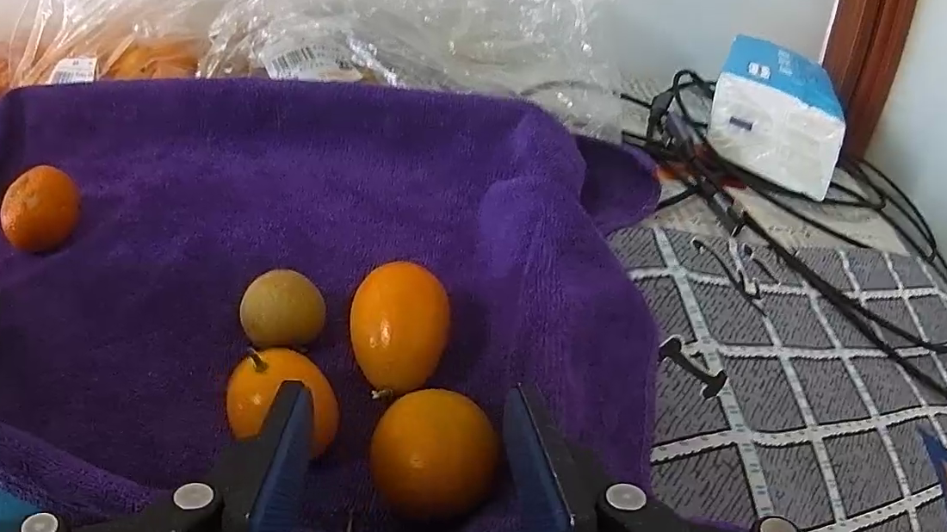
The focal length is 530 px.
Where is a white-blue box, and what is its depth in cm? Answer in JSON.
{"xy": [778, 127], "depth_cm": 25.2}
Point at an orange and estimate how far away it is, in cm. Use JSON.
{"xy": [434, 452], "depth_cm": 11.7}
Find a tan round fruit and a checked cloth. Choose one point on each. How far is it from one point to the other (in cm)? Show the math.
Tan round fruit: at (281, 310), depth ≈ 16.1 cm
Checked cloth: at (787, 364), depth ≈ 16.9 cm
Difference across the image ≈ 19.1 cm
Depth difference = 16.9 − 16.1 = 0.8 cm
Straight-line distance = √(difference across the image² + depth difference²) = √(19.1² + 0.8²) = 19.1 cm
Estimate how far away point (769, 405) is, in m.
0.16
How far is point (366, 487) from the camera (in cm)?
13.9
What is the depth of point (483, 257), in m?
0.21
